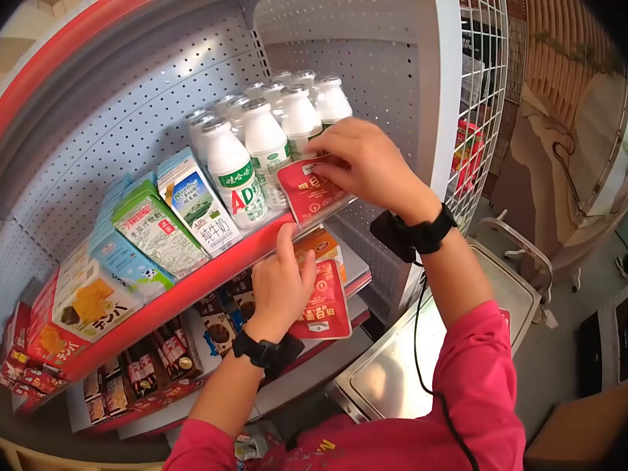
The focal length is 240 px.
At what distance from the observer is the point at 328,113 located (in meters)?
0.273

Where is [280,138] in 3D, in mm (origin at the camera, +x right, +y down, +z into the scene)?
(-38, -113, 262)

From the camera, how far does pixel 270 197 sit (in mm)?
302

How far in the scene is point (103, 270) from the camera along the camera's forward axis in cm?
20.9

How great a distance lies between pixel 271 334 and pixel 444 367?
0.224m

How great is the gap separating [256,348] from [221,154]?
0.225m

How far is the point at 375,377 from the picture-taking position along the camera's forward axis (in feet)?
4.808

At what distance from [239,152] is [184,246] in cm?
12.6

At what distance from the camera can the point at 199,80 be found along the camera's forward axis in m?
0.365

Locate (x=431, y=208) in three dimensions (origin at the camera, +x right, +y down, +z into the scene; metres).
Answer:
(0.123, -0.029, 0.230)

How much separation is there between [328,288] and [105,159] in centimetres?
49.9

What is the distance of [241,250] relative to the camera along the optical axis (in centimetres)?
30.5

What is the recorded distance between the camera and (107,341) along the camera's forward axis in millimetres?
245

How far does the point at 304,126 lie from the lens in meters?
0.258

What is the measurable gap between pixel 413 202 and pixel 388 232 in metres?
0.063

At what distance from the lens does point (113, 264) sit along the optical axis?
206mm

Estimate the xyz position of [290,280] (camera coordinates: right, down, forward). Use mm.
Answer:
(-28, 53, 285)
